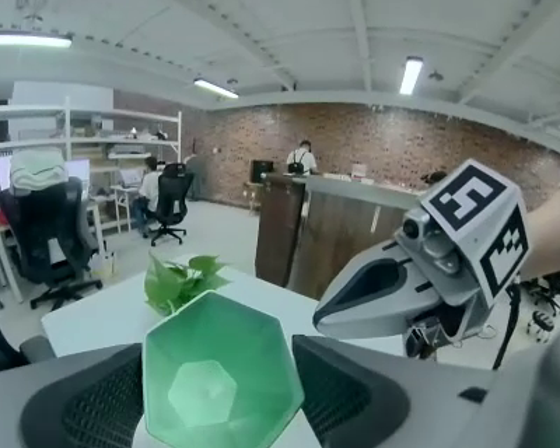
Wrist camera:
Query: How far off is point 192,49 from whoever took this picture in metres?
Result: 2.61 m.
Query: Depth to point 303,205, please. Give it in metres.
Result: 1.23 m.
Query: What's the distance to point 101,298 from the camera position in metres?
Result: 0.43 m.
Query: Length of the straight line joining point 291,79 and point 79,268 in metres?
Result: 4.70 m.
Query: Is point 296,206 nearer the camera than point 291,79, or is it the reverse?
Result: Point 296,206.
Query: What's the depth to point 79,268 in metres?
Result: 0.95 m.
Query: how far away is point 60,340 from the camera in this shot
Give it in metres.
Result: 0.26 m.
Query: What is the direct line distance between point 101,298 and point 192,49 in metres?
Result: 3.75 m.
